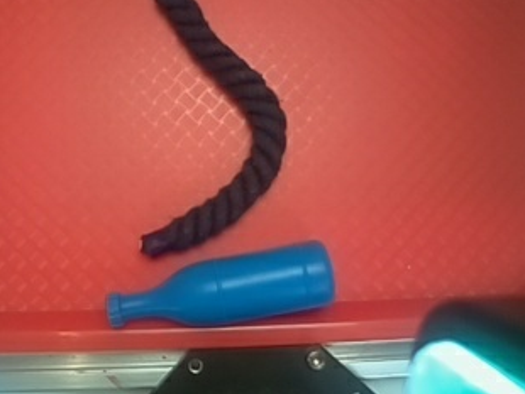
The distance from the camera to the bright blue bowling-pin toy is 26.8 cm.
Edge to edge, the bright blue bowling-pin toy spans 3.2 cm.
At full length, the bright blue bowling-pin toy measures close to 11.1 cm.
